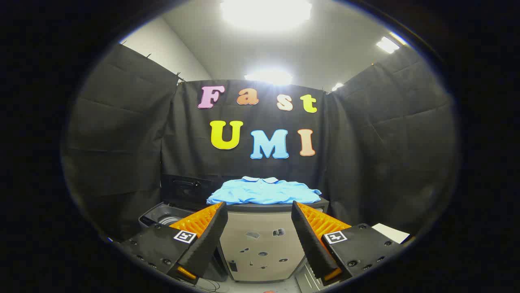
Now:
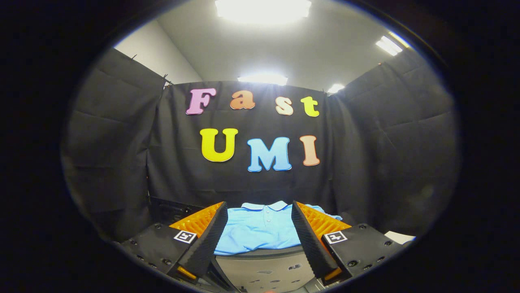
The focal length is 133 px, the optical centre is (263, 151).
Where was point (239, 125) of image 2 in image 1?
[244, 118]
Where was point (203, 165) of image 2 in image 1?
[211, 152]
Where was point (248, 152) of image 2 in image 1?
[251, 142]
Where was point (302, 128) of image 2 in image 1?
[301, 122]
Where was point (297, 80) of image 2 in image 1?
[299, 79]
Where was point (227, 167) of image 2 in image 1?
[232, 154]
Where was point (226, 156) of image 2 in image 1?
[232, 145]
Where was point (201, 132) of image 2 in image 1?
[211, 123]
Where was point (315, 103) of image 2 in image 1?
[313, 100]
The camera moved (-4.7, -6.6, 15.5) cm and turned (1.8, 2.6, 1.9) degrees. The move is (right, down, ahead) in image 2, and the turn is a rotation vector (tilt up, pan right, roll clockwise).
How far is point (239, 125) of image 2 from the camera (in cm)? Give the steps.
Same point in image 1: (244, 118)
Lens distortion: too large to triangulate
Depth ≈ 111.1 cm
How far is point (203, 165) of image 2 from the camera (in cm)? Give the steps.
Same point in image 1: (211, 152)
Lens distortion: small
With the camera's turn undone = (211, 152) rotated by (-1.8, -2.6, -1.9) degrees = (204, 158)
Disparity in y = 158 - 165 = -7 px, too small to triangulate
Depth ≈ 99.3 cm
